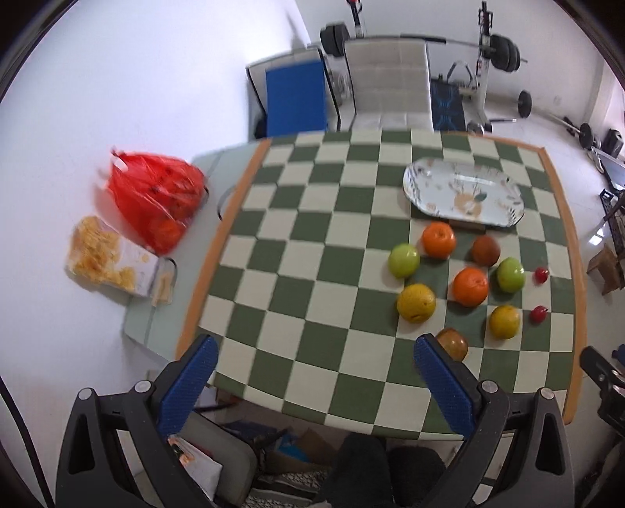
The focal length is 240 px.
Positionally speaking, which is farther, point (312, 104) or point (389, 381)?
point (312, 104)

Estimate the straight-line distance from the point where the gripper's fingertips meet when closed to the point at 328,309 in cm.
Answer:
28.9

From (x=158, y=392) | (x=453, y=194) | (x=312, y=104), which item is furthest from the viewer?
(x=312, y=104)

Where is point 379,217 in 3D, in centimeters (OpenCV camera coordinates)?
(12.9, -9.4, 45.6)

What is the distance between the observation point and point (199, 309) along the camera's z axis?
1.619ft

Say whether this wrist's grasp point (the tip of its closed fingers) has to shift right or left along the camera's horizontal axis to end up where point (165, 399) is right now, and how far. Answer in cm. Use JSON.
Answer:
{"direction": "left", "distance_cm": 5.3}

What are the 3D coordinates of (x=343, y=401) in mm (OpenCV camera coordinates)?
(48, 223, 346)

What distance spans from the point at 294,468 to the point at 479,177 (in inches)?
46.31

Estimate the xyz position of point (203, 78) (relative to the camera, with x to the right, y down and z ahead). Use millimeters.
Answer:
(-465, -785, 695)

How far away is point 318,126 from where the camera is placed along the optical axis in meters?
0.962

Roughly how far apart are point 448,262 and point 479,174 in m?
0.231

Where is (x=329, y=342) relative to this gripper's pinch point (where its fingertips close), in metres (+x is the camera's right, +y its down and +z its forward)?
(0.025, 0.096, 0.262)

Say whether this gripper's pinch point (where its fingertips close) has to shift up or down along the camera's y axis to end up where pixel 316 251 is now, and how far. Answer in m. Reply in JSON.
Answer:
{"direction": "up", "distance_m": 0.062}

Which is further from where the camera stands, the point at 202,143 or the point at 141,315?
the point at 202,143

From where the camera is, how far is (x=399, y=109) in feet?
3.201

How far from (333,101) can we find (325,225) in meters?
0.943

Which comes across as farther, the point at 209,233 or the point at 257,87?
the point at 257,87

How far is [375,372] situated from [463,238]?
11.54 inches

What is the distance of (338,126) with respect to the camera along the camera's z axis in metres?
1.082

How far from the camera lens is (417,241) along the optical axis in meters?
0.416

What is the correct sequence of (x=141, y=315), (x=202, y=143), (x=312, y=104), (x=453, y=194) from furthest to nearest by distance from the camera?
(x=312, y=104) > (x=202, y=143) > (x=141, y=315) > (x=453, y=194)

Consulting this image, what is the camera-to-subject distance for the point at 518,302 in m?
0.313

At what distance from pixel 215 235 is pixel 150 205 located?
7.82 inches

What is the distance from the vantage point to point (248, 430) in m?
0.941

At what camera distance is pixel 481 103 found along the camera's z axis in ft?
4.312

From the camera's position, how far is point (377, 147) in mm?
531

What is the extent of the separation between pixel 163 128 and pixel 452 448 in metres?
1.761
